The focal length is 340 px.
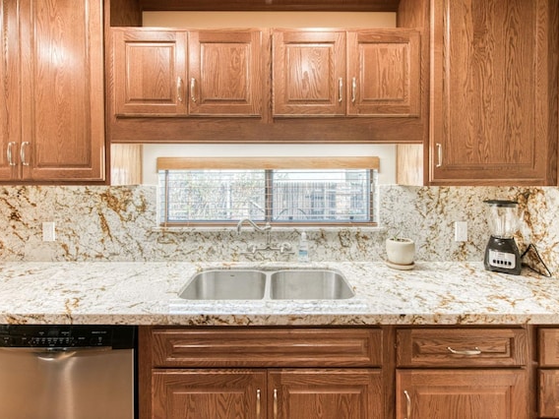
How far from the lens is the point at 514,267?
166 centimetres

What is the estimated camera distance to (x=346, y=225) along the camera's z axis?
2000mm

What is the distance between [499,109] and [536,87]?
209 mm

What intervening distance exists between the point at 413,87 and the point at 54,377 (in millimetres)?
1912

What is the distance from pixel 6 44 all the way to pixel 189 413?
182 cm

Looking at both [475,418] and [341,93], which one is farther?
[341,93]

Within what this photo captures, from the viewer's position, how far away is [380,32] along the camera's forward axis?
1565mm

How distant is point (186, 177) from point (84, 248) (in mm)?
709

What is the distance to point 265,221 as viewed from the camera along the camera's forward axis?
203cm

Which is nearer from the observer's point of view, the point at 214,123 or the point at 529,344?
the point at 529,344

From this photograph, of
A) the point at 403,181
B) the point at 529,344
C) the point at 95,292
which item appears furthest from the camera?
the point at 403,181

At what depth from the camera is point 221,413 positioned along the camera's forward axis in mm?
1260

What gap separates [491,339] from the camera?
3.99ft

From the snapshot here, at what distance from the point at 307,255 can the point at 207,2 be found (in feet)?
5.03

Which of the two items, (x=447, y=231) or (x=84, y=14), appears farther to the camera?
(x=447, y=231)

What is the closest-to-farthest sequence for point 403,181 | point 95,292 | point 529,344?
1. point 529,344
2. point 95,292
3. point 403,181

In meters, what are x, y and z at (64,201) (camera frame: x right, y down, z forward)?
(-1.23, -0.05, 1.98)

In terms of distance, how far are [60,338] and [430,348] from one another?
1362mm

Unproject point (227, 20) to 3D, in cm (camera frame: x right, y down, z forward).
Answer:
(-29, -109, 194)

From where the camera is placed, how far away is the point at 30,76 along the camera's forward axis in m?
1.61

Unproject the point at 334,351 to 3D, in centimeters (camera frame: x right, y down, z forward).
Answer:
(21, 53, 125)

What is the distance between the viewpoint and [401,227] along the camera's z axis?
6.43 ft

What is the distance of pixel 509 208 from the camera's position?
177 centimetres
